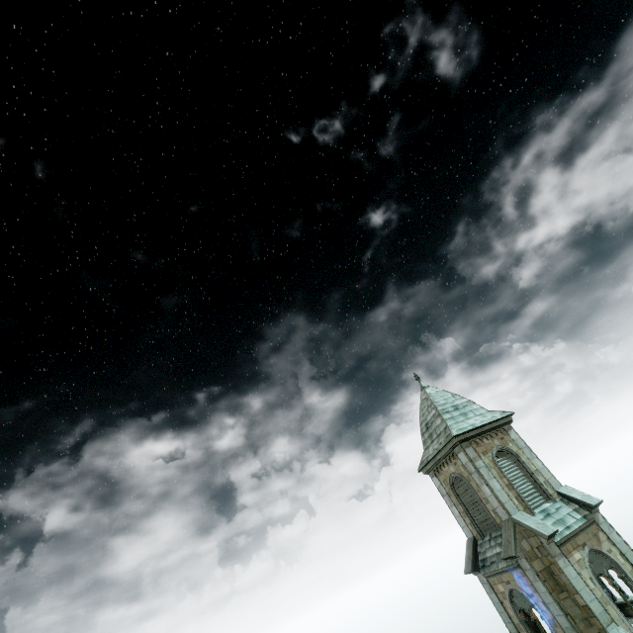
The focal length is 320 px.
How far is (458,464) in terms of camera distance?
2102 centimetres

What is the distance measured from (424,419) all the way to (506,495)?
23.7 feet

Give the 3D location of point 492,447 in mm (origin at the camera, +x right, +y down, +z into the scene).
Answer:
(11570, 8637, 20859)

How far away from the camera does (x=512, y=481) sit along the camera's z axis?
19500mm

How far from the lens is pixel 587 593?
49.4 ft

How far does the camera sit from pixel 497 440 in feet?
69.9

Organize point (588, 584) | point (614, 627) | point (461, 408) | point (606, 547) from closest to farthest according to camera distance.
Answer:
point (614, 627), point (588, 584), point (606, 547), point (461, 408)

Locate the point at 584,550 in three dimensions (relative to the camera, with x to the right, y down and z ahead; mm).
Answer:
(13921, 12171, 16469)

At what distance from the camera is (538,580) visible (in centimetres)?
1602

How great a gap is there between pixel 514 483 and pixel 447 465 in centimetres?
395

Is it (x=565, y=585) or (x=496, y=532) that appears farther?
(x=496, y=532)

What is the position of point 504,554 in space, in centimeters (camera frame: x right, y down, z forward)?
(1005, 1268, 1688)

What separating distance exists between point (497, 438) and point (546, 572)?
713 centimetres

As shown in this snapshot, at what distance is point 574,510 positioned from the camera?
18.1 metres

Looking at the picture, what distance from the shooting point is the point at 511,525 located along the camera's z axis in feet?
57.2

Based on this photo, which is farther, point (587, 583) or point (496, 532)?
point (496, 532)

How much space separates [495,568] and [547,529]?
418 cm

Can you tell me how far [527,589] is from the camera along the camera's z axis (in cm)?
1669

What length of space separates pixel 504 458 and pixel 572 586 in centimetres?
647

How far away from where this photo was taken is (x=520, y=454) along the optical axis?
2086 centimetres

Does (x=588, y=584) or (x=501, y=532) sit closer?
(x=588, y=584)

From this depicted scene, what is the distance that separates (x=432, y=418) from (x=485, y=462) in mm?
4536

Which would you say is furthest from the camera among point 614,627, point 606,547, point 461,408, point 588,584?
point 461,408
